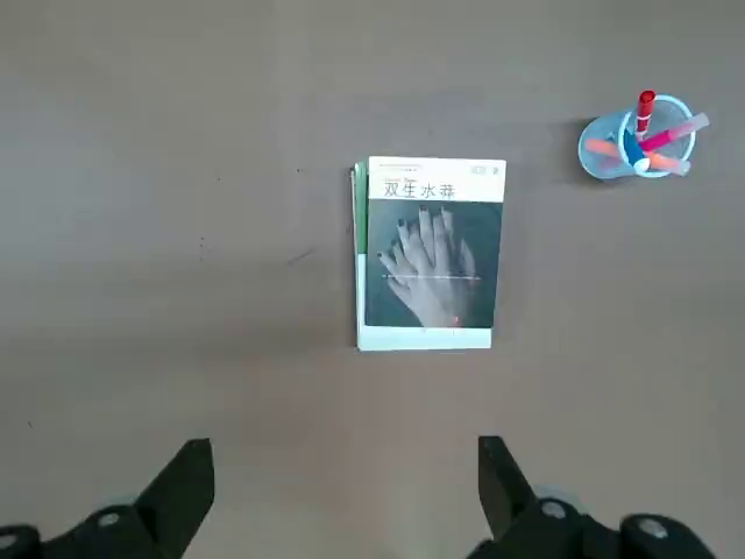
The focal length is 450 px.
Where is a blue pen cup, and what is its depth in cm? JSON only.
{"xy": [637, 142], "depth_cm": 53.2}
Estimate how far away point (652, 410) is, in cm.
66.7
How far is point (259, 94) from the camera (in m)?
0.573
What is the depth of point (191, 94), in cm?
56.9
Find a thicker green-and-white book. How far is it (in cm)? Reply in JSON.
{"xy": [360, 262], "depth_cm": 57.3}
